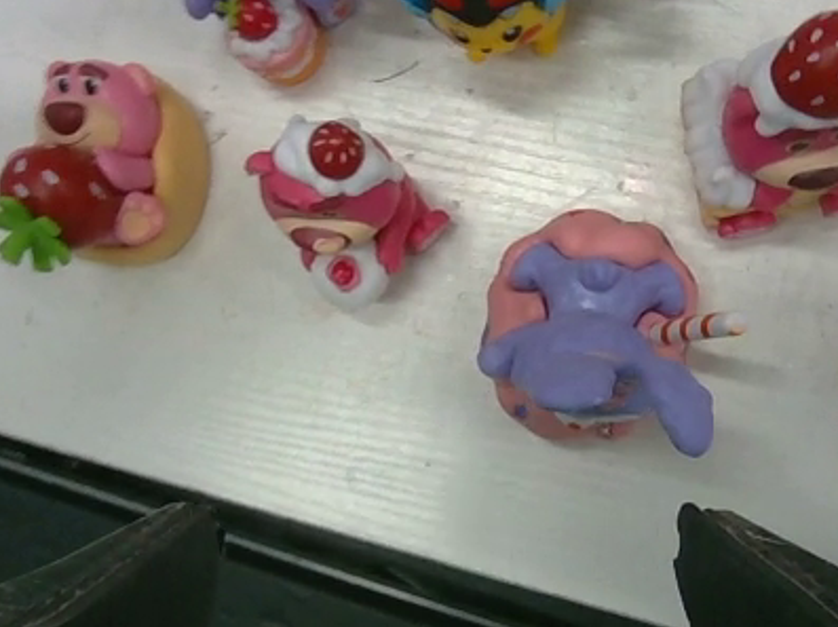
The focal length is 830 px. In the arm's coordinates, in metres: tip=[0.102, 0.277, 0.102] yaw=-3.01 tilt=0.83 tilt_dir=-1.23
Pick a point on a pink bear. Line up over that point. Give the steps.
Pink bear: at (108, 161)
Going straight down, the gripper lands at: (517, 431)
Offset right in the picture: about -0.113 m
Offset up in the picture: about 0.078 m
Picture right, in the arm's axes = (cos(yaw), sin(yaw)) = (cos(-3.01), sin(-3.01)) = (-0.991, -0.131)
Picture up, in the arm's axes = (-sin(yaw), cos(yaw)) = (0.131, -0.991)
Move = offset right * picture right + offset up * picture up = -0.113 * (-0.991, -0.131) + 0.078 * (0.131, -0.991) = (0.122, -0.062) m
Target = tip + move = (0.102, 0.277) + (0.122, -0.062) = (0.224, 0.215) m
Length of the move = sqrt(0.122^2 + (-0.062)^2) = 0.137 m
Lined up to begin with (within 0.02 m)? 0.137 >= 0.02, so no
